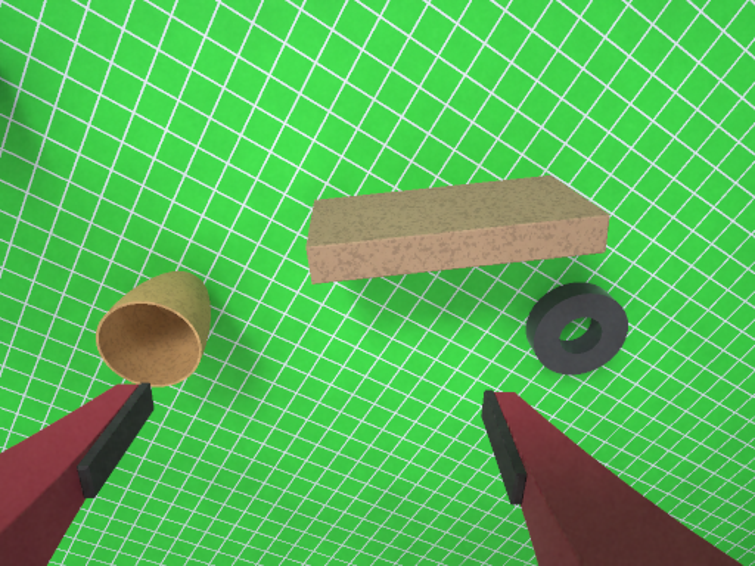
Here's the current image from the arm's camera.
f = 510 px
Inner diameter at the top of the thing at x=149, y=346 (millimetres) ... 58 mm
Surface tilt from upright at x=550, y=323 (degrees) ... 89 degrees
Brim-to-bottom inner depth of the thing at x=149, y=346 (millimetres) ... 64 mm
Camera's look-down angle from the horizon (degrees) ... 64 degrees
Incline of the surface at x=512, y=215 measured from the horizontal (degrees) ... 90 degrees
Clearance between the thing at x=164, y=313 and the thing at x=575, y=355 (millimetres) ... 232 mm
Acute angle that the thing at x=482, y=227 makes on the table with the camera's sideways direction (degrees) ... 5 degrees
